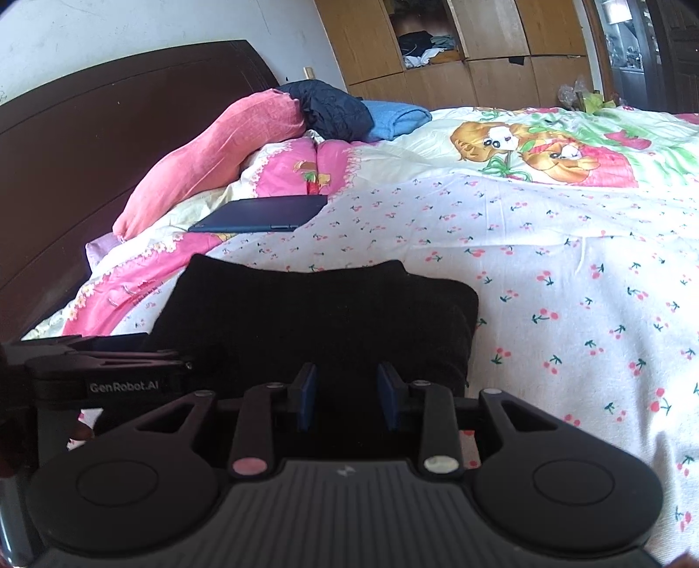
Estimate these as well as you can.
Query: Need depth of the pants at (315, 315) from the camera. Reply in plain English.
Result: In this image, the depth of the pants at (315, 315) is roughly 17.8 cm.
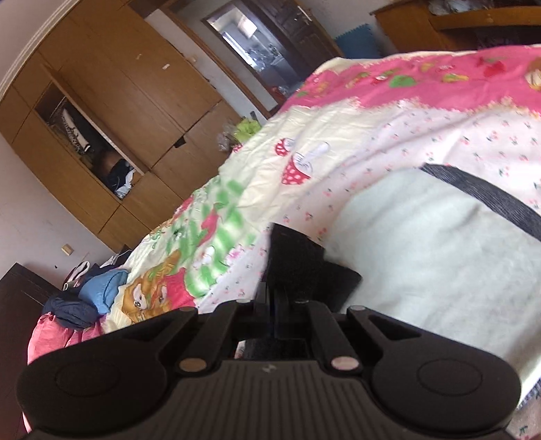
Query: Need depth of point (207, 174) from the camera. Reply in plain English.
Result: In this image, the depth of point (207, 174) is roughly 212.9 cm.
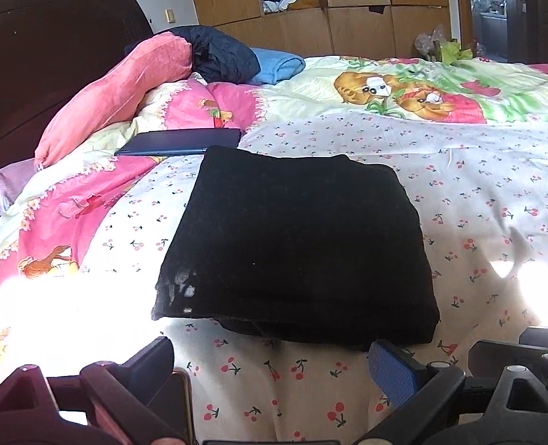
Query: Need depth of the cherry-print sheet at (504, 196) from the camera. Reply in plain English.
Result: In this image, the depth of the cherry-print sheet at (504, 196) is roughly 34.6 cm.
